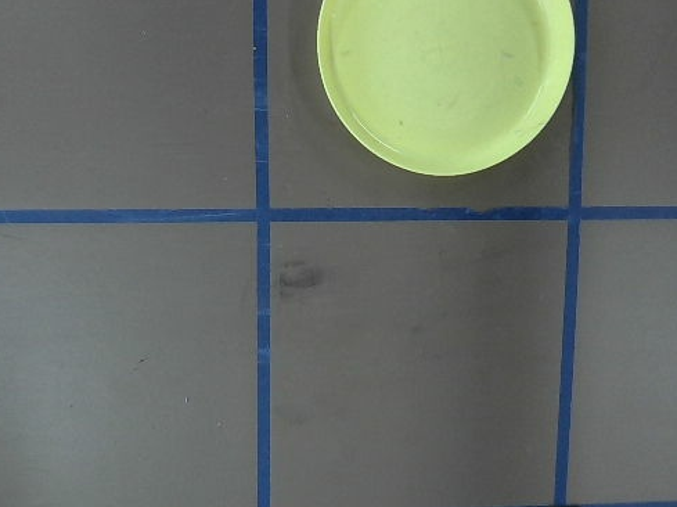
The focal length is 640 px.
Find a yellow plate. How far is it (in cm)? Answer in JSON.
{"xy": [446, 49], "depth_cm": 46.9}
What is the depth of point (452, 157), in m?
0.475
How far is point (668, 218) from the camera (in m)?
0.496
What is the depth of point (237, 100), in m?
0.470
